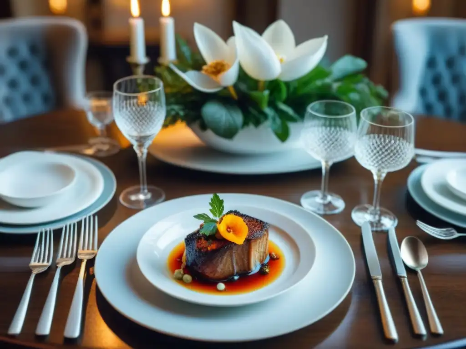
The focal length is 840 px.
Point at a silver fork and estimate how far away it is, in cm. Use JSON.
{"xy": [84, 256], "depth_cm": 103.9}
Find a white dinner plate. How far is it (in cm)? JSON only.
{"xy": [225, 320], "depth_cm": 92.9}
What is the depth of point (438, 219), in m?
1.139
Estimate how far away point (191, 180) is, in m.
1.255
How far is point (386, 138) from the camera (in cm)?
108.6
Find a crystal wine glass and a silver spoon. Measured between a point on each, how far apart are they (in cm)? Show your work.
Crystal wine glass: pixel (140, 129), depth: about 116.7 cm
Silver spoon: pixel (418, 263), depth: about 103.4 cm
Difference across the image: about 39.8 cm
Depth difference = 116.7 - 103.4 = 13.3 cm
Straight-line distance = sqrt(difference across the image^2 + depth difference^2) = sqrt(39.8^2 + 13.3^2) = 42.0 cm
